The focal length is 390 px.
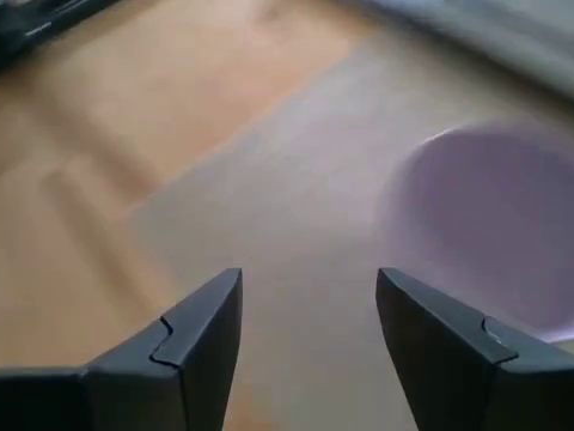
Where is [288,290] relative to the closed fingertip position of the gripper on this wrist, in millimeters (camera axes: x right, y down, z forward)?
(-6, 40, 198)

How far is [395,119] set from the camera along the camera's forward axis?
38.2 cm

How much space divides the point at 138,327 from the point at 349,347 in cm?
16.7

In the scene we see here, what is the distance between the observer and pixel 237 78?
43.7 centimetres

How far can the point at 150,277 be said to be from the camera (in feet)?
1.07

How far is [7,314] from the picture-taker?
1.063 feet

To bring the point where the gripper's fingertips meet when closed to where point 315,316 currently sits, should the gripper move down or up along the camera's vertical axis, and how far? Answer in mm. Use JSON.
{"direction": "down", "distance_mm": 58}

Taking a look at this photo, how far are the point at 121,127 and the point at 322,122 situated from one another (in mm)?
220

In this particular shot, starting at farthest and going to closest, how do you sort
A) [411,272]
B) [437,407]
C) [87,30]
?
[87,30]
[411,272]
[437,407]

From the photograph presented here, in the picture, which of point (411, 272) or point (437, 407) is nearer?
point (437, 407)

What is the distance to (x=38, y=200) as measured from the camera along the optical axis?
0.38 meters

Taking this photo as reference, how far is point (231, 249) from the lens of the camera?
0.33m

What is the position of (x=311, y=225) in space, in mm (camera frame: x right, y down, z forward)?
(21, 9, 334)

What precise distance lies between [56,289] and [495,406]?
1.183ft

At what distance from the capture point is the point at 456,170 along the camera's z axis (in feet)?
0.91

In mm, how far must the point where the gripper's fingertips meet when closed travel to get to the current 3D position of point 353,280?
204

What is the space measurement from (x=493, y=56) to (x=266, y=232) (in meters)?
0.30

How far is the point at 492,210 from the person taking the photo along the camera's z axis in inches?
11.14

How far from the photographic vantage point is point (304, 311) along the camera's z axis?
0.30 meters

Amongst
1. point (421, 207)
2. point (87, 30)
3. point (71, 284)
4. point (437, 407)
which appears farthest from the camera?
point (87, 30)

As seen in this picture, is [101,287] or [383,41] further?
[383,41]

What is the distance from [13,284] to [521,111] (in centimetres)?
49.5

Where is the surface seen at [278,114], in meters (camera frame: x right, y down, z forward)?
(-0.010, -0.105, 0.403)

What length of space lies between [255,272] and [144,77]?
294 mm

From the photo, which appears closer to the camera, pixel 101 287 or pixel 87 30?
pixel 101 287

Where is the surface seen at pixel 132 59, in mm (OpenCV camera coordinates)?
(-195, -196, 479)

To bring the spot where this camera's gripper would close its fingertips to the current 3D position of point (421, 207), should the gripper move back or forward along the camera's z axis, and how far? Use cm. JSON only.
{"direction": "forward", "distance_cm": 16.8}
